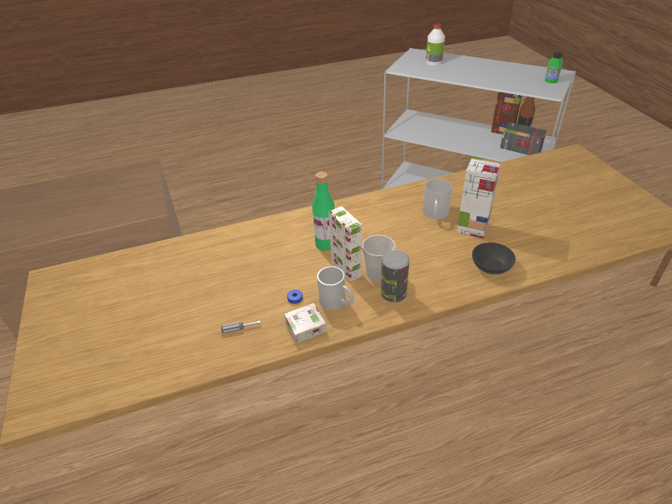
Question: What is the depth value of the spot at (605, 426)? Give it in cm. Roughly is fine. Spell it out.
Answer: one hundred seventy-nine centimetres

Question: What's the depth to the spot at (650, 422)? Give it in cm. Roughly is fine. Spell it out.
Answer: one hundred seventy-nine centimetres

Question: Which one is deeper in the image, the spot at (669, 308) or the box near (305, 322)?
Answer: the spot at (669, 308)

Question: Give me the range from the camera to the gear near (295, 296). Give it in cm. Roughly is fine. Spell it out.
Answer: one hundred twenty-seven centimetres

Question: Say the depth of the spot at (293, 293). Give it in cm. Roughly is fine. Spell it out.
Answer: one hundred twenty-eight centimetres

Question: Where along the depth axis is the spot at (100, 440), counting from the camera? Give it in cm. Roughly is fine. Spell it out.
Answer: one hundred eighty-two centimetres

